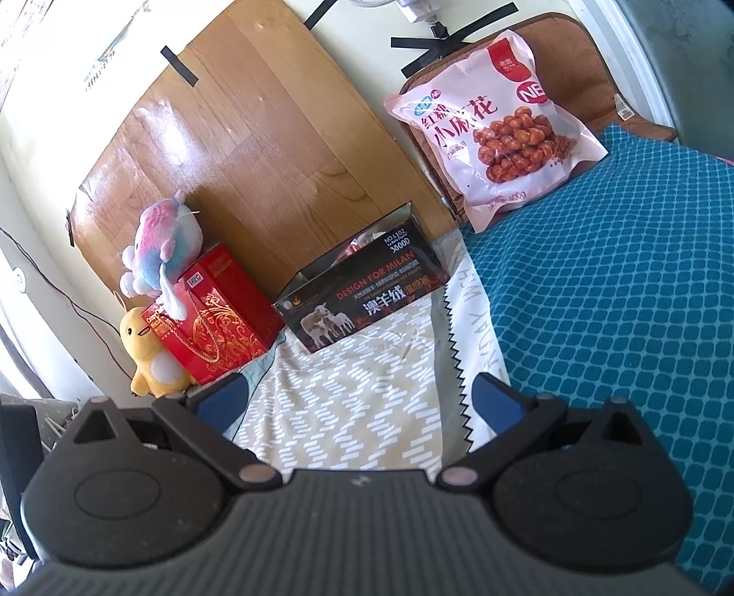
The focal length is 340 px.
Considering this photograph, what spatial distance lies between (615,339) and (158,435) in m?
0.228

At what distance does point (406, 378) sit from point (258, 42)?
1.752 feet

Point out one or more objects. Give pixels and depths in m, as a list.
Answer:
- brown cushion (574, 51): 0.354 m

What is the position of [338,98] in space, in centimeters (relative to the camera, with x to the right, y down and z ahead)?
(-2.7, -29.0, 44.9)

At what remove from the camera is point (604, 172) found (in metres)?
0.300

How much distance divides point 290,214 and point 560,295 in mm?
448

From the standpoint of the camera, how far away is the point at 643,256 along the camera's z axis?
0.184 meters

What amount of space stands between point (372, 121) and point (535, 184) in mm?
252

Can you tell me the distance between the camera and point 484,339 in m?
0.247

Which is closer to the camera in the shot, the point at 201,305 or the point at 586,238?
the point at 586,238

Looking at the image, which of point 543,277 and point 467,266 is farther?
point 467,266

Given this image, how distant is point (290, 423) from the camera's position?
0.319 m

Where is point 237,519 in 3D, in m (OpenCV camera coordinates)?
(-0.019, 0.035, 0.043)

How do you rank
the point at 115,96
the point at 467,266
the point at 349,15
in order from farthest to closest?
the point at 115,96
the point at 349,15
the point at 467,266

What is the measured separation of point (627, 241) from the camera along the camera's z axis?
0.676 ft

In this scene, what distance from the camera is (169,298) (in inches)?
19.41

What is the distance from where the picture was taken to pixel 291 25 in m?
0.406

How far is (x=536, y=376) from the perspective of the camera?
0.188 m
